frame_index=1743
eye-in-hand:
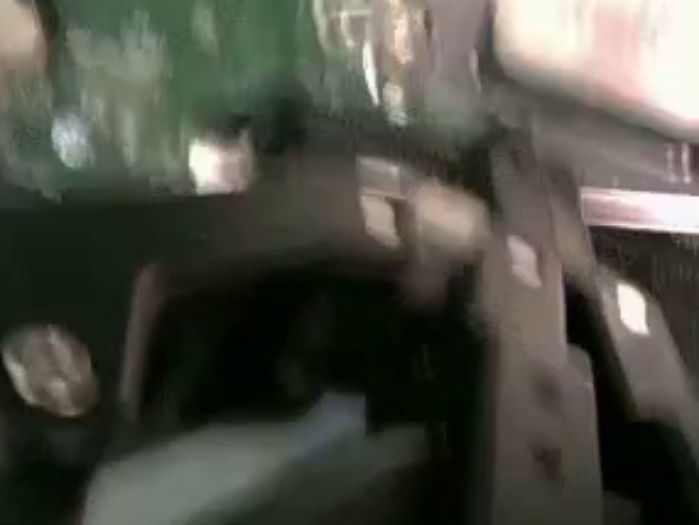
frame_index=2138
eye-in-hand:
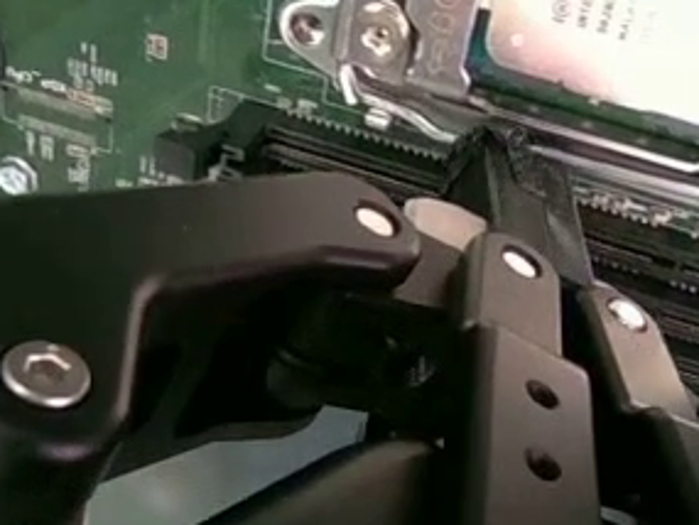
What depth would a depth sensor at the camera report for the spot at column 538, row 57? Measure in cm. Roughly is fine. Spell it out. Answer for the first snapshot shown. Sixteen centimetres
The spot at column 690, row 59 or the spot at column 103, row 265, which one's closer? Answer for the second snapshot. The spot at column 103, row 265
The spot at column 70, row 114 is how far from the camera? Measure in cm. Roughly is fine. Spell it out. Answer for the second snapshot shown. Eighteen centimetres
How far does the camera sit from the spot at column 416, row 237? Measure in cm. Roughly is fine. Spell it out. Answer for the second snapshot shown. Twelve centimetres
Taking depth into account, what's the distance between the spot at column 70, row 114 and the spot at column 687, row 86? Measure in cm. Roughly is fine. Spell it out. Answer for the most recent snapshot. Eleven centimetres
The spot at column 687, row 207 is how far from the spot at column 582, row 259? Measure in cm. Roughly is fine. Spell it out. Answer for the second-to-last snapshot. Five centimetres
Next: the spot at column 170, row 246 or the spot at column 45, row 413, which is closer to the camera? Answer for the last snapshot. The spot at column 45, row 413
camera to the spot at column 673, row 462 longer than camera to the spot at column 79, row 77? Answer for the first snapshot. No
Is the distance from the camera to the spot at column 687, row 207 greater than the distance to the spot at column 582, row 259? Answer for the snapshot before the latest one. Yes
